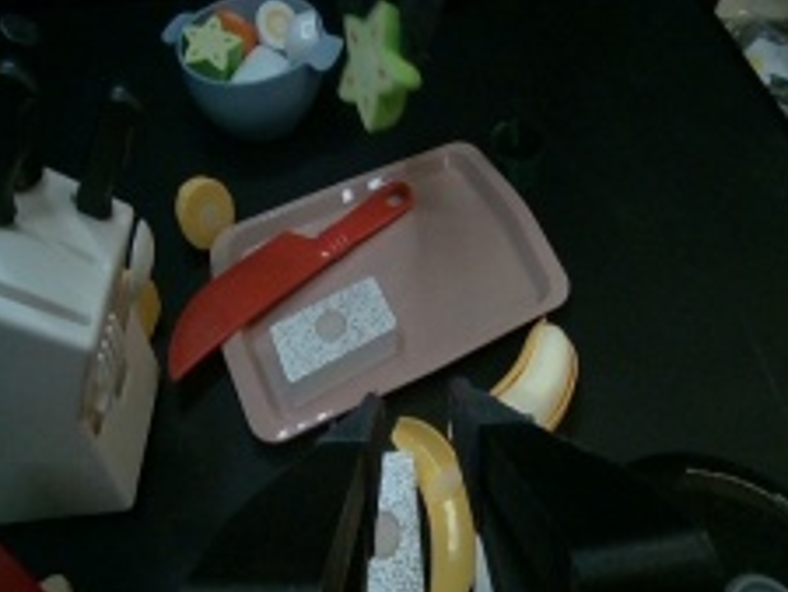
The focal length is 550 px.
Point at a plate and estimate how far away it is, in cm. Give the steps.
Location: (471, 264)
Edges: (226, 349), (527, 207)
Apparent size = √((527 - 226)² + (349 - 207)²) = 333 px
Actual size ≈ 24.0 cm
Depth = focal length × actual size / apparent size = 550 × 24.0 / 333 = 39.6 cm
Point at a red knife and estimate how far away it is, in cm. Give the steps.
Location: (253, 285)
Edges: (263, 247), (294, 289)
Apparent size = √((294 - 263)² + (289 - 247)²) = 52 px
Actual size ≈ 3.9 cm
Depth = focal length × actual size / apparent size = 550 × 3.9 / 52 = 41.2 cm
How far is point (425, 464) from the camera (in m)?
0.31
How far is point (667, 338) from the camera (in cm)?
39.0
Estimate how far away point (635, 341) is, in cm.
38.9
